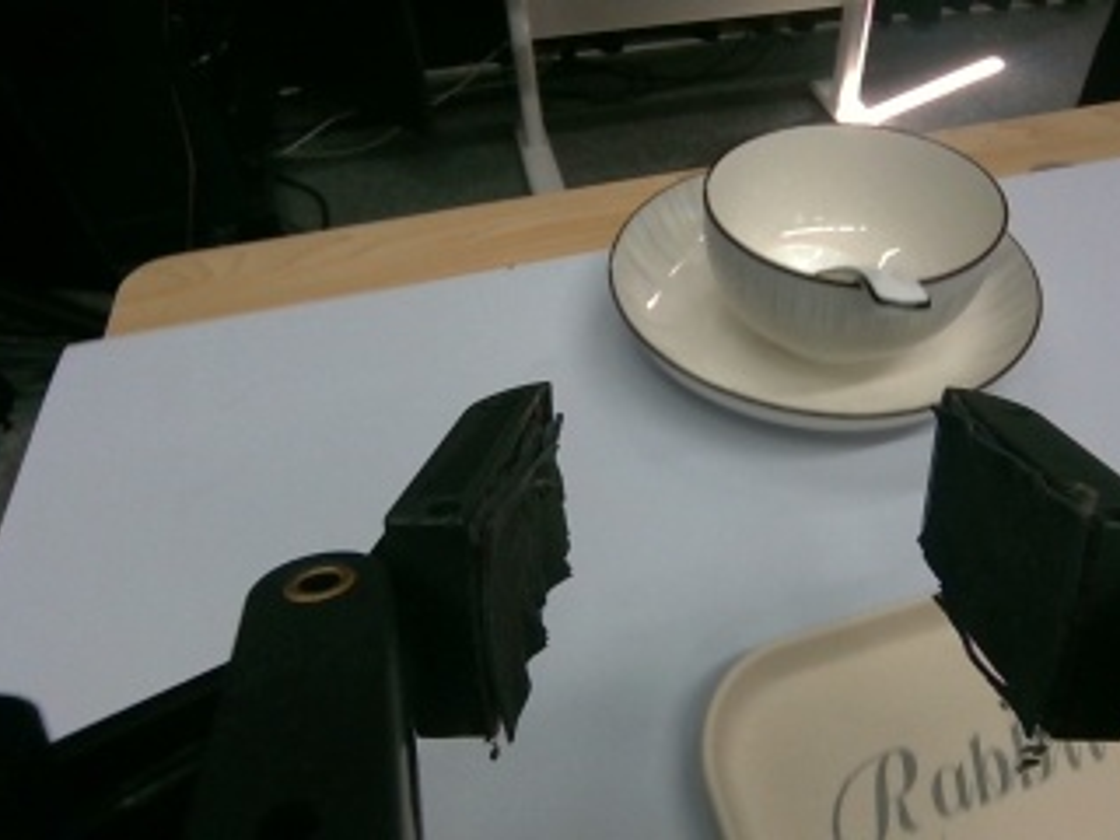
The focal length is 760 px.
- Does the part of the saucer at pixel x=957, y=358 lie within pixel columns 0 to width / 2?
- No.
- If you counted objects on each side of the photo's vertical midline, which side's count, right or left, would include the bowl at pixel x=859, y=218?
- Right.
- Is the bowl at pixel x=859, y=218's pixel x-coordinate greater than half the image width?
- Yes.
